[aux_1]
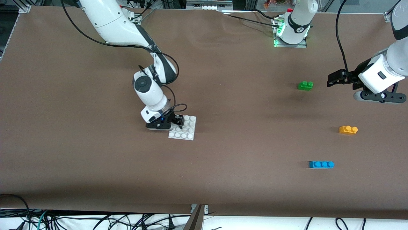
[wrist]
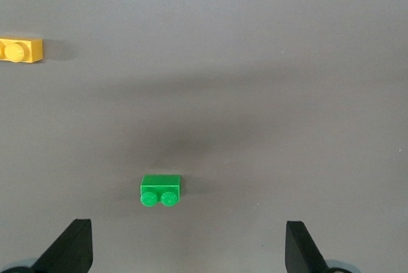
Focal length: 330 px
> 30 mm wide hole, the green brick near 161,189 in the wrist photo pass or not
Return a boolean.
False
